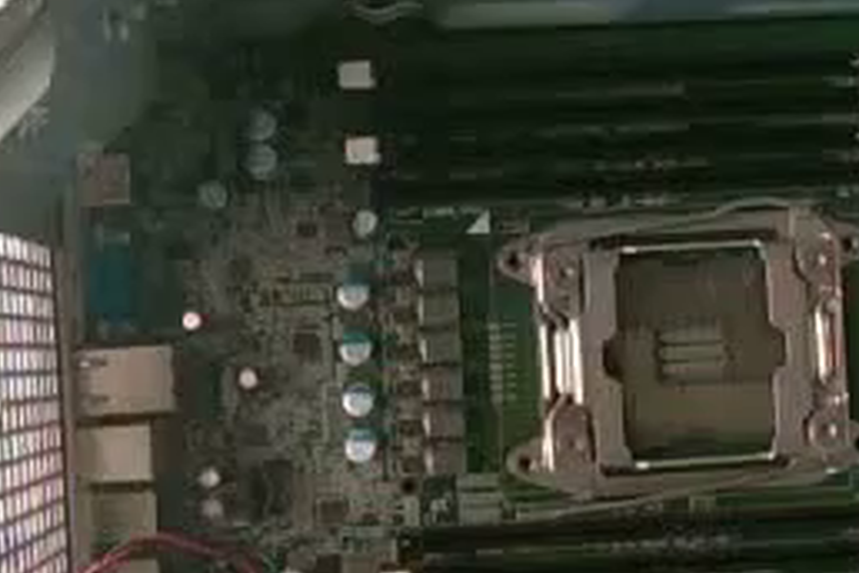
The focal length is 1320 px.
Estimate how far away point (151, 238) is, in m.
0.36
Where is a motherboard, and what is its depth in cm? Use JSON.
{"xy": [600, 371], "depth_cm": 35.5}
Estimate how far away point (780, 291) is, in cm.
35.9
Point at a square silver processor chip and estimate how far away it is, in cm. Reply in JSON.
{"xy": [690, 328], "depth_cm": 36.0}
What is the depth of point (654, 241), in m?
0.36
